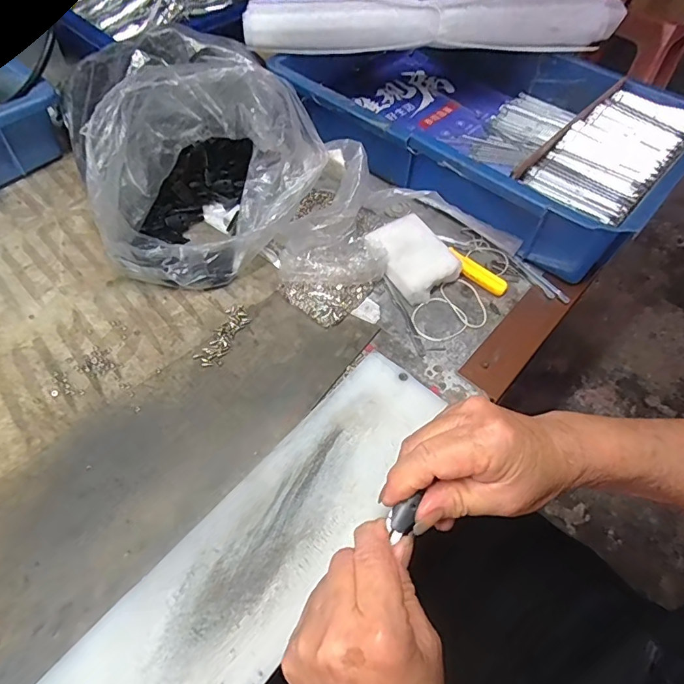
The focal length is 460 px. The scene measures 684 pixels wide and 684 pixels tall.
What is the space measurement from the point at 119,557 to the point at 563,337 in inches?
44.42

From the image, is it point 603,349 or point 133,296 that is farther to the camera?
point 603,349

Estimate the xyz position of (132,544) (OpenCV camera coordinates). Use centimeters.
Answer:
(-13.7, 13.2, 30.0)

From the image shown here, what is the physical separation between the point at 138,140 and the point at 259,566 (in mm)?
379

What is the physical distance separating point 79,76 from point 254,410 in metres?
0.37

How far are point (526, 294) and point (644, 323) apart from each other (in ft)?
3.28

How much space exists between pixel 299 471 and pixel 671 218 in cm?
159.1

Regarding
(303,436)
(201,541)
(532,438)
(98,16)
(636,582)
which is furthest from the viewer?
(636,582)

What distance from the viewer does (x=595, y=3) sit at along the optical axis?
1.691 feet

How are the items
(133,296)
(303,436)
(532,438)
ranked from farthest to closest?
1. (133,296)
2. (303,436)
3. (532,438)

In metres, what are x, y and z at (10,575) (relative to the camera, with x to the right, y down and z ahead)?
(-0.206, 0.145, 0.285)

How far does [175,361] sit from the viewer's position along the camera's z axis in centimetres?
37.9

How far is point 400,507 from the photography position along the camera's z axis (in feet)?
0.82

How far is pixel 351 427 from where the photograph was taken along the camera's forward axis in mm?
344

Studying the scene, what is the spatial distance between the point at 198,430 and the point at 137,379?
0.07 metres

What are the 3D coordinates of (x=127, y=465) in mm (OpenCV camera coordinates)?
(-153, 88, 328)

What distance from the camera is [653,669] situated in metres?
0.23

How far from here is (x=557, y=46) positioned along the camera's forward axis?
53.8 cm

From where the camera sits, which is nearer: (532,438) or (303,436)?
(532,438)

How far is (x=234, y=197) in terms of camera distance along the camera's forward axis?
0.48 m

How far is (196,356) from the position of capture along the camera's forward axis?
38.1 cm

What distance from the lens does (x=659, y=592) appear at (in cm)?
87.0

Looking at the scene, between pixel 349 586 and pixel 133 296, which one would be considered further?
pixel 133 296
